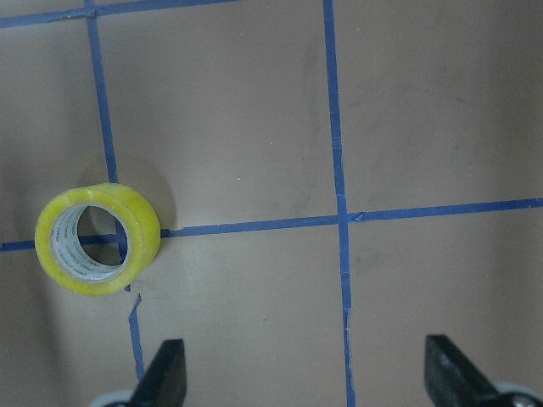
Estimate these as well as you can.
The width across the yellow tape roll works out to 12.1 cm.
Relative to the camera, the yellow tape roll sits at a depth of 41.0 cm.
